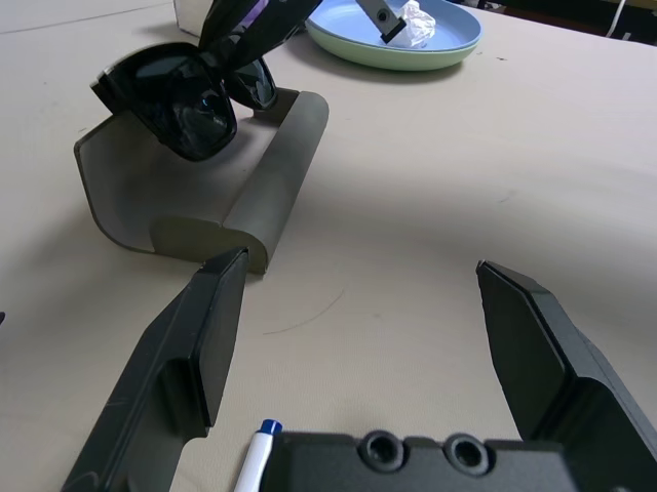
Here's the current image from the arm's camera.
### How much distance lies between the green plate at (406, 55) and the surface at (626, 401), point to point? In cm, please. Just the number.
36.4

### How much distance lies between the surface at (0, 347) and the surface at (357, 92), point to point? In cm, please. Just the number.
30.8

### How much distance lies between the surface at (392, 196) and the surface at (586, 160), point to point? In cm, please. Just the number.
16.8

